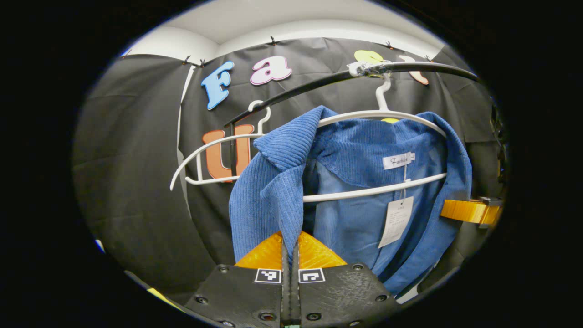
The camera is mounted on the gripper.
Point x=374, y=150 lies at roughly 146 mm from the camera.
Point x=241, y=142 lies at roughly 618 mm from the camera.
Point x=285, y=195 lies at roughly 113 mm from the camera.
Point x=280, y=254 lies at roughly 87 mm from the camera.
